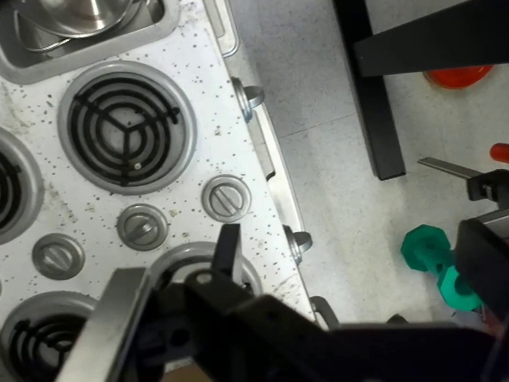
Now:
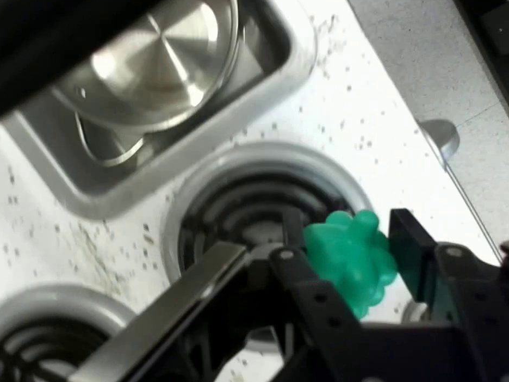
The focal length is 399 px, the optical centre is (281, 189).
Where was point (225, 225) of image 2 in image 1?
[102, 105]
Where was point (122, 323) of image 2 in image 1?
[18, 155]
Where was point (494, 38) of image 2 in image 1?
[358, 63]
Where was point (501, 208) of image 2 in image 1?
[341, 194]
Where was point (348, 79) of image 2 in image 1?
[195, 41]
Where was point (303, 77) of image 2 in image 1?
[168, 32]
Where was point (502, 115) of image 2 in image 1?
[356, 123]
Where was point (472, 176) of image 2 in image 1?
[326, 164]
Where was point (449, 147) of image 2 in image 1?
[256, 100]
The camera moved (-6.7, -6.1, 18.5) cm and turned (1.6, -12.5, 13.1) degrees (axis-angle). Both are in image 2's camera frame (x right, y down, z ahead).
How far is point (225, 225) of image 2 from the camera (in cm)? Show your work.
In image 1: (102, 105)
Lens distortion: small
Corrected for the turn = (102, 105) rotated by (-1.6, 12.5, -13.1) degrees = (187, 152)
Shift in y = 152 - 225 = -73 px
Pixels from centre = 152 - 189 = -37 px
Depth = (focal length * move down - pixels from centre * move ahead) / shift = (399 * (-6.1) - (-37) * 18.5) / (-73) = (-2433.9 - (-684.5)) / (-73) = -1749.4 / (-73) = 24.0 cm
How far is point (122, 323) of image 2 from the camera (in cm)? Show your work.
In image 1: (18, 155)
Lens distortion: small
Corrected for the turn = (18, 155) rotated by (-1.6, 12.5, -13.1) degrees = (129, 214)
Shift in y = 214 - 323 = -109 px
Pixels from centre = 214 - 189 = 25 px
Depth = (focal length * move down - pixels from centre * move ahead) / shift = (399 * (-6.1) - 25 * 18.5) / (-109) = (-2433.9 - 462.5) / (-109) = -2896.4 / (-109) = 26.6 cm
